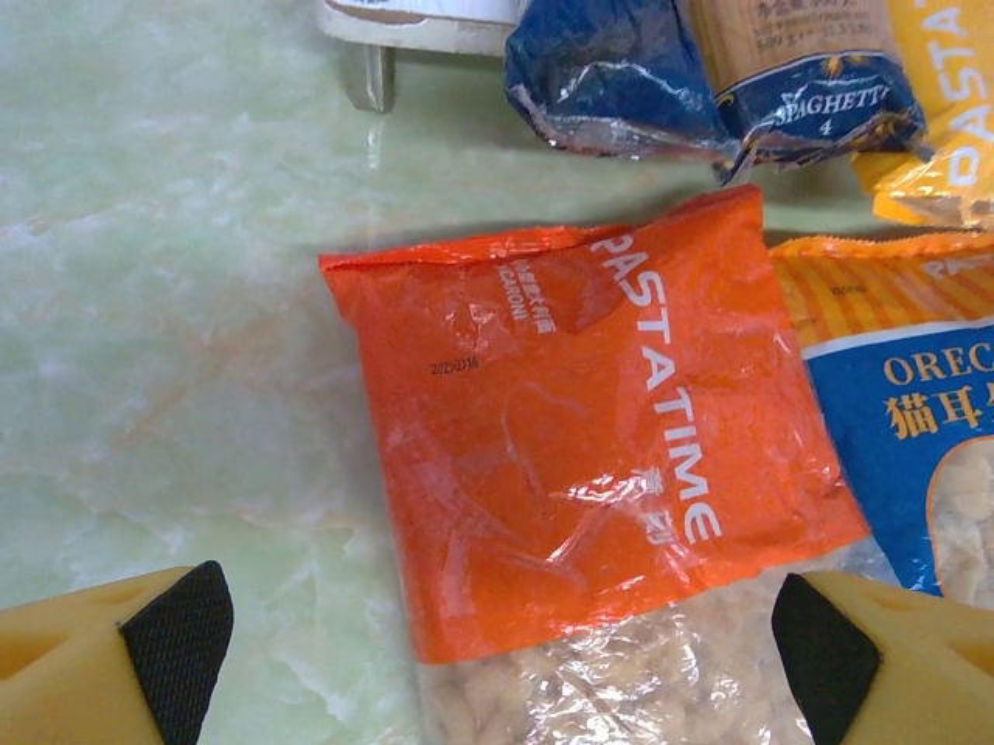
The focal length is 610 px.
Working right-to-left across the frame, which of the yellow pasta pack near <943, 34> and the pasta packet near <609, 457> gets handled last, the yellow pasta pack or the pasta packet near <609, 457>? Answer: The pasta packet
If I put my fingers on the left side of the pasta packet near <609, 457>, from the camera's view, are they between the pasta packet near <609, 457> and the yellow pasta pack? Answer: No
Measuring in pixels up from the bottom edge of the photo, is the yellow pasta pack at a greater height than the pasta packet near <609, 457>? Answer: Yes
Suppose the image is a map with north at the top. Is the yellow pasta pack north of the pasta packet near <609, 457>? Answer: Yes
